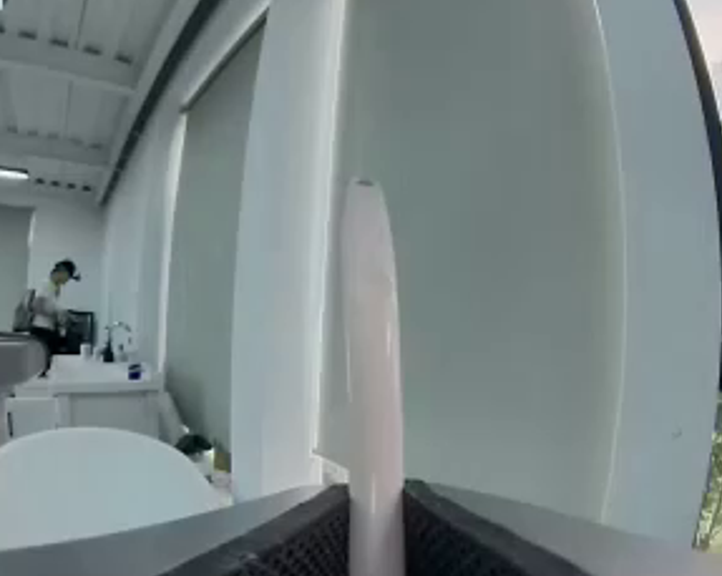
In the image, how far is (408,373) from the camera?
33.80 inches

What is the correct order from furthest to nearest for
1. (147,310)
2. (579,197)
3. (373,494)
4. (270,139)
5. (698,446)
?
1. (147,310)
2. (270,139)
3. (579,197)
4. (698,446)
5. (373,494)

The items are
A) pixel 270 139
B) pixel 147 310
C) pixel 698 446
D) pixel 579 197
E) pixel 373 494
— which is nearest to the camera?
pixel 373 494

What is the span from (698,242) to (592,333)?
0.931 feet

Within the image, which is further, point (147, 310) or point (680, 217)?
point (147, 310)

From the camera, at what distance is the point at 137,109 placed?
9.729ft

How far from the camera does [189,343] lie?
2.113m

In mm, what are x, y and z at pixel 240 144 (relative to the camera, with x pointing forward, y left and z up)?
(1810, 605, 716)

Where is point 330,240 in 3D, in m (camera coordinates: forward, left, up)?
(1.165, 0.093, 0.147)

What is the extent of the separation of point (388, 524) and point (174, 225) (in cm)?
282.2

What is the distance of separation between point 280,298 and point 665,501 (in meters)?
0.962

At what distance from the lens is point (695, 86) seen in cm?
31.2

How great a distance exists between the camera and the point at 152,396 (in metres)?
1.832

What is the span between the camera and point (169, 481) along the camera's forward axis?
121.0cm

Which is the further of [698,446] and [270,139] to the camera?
[270,139]

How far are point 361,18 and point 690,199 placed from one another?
1.184m

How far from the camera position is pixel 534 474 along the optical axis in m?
0.616

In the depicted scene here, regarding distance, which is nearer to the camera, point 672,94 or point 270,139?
point 672,94

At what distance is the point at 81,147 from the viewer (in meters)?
3.732

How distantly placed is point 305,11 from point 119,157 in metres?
3.608

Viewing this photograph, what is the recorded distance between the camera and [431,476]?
789 mm

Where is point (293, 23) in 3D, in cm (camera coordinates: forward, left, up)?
(116.7, 24.1, 91.3)

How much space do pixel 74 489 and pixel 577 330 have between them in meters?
1.546
